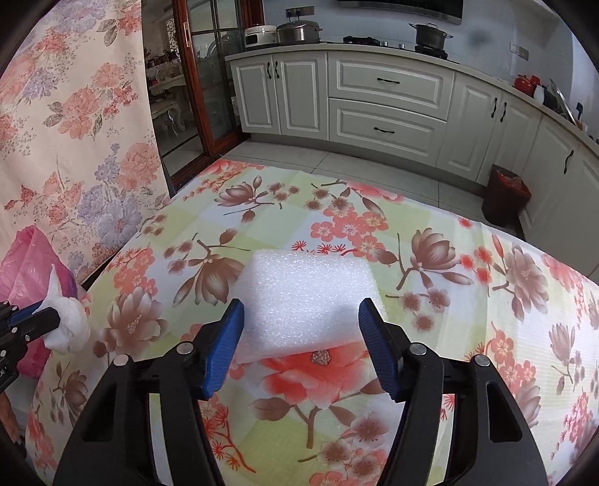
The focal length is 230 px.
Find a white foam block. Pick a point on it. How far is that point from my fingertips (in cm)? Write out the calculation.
Where the fingertips would meet: at (302, 310), depth: about 12.9 cm
White foam block: at (300, 299), depth: about 12.2 cm
Forward = object depth - fingertip depth = 12.2 - 12.9 = -0.7 cm
Right of the fingertips: about -0.1 cm
Down from the fingertips: about -0.8 cm
Straight-line distance = sqrt(forward^2 + right^2 + down^2) = sqrt((-0.7)^2 + (-0.1)^2 + (-0.8)^2) = 1.1 cm
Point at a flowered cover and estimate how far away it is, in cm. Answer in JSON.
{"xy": [306, 419], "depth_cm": 11.2}
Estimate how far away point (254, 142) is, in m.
1.777
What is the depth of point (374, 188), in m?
0.249
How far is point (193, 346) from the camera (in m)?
0.073
